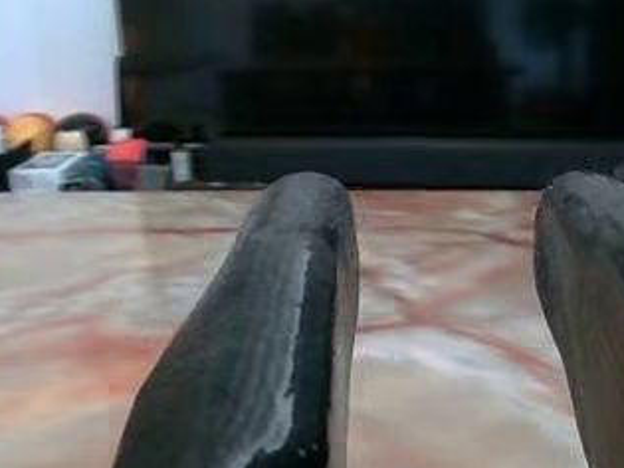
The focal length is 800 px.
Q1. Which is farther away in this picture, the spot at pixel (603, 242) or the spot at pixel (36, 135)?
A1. the spot at pixel (36, 135)

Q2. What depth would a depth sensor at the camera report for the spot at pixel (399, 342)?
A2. roughly 16.7 inches

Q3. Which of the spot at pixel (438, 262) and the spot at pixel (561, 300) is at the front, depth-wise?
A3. the spot at pixel (561, 300)

